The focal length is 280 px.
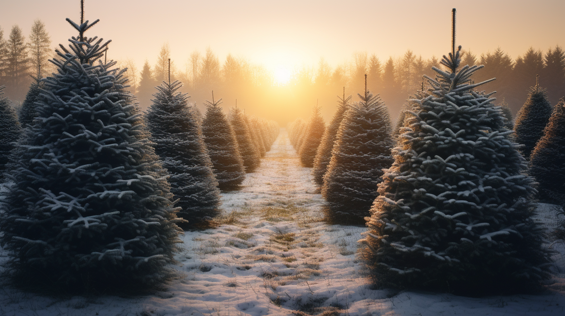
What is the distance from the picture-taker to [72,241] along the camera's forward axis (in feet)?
12.4

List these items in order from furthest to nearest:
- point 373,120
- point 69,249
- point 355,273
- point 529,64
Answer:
point 529,64 → point 373,120 → point 355,273 → point 69,249

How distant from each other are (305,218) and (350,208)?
65.6 inches

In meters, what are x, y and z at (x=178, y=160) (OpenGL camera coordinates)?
(-2.82, -0.08, -7.69)

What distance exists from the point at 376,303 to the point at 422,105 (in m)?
3.06

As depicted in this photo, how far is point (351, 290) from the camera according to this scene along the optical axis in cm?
445

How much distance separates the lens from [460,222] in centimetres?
385

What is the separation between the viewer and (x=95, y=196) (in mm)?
3863

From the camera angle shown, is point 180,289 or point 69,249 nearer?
point 69,249

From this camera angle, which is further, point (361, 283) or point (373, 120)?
point (373, 120)

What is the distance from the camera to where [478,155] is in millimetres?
4219

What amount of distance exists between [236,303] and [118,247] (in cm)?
182

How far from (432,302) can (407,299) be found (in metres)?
0.31

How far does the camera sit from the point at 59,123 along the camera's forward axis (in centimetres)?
411

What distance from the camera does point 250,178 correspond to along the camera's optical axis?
16.5m

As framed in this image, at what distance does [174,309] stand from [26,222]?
2.27m

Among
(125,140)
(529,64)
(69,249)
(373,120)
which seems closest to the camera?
(69,249)

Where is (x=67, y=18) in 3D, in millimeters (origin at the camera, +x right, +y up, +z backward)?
(-3374, 2191, -4461)

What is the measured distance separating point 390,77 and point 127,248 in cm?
7547

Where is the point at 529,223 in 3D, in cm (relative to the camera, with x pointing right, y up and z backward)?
(345, -92, -396)

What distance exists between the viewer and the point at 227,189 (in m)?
13.3

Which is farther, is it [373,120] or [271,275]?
[373,120]

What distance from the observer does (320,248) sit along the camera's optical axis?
6715 mm
